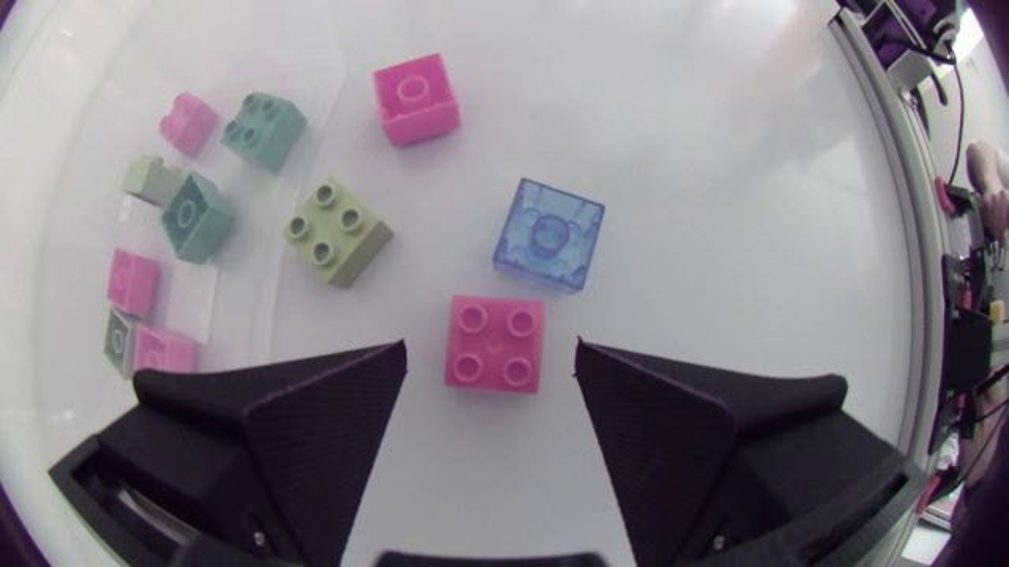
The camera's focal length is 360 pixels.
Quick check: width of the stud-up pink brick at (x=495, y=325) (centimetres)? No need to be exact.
Something like 3 centimetres.

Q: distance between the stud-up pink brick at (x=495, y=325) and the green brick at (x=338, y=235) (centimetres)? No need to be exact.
Around 7 centimetres.

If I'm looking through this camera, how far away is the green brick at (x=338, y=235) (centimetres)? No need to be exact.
12 centimetres, roughly.

